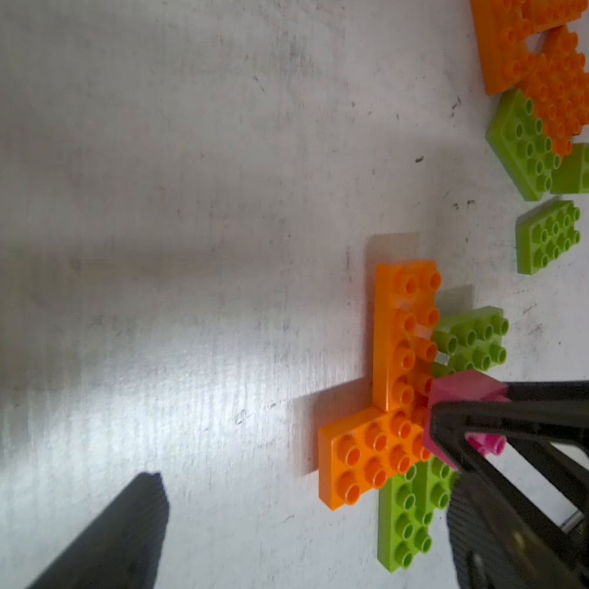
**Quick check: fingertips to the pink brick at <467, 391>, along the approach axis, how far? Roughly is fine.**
Roughly 3 inches

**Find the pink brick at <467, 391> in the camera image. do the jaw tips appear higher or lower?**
Lower

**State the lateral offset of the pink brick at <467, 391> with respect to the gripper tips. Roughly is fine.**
Right: 3 inches

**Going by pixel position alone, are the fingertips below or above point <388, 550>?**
Above

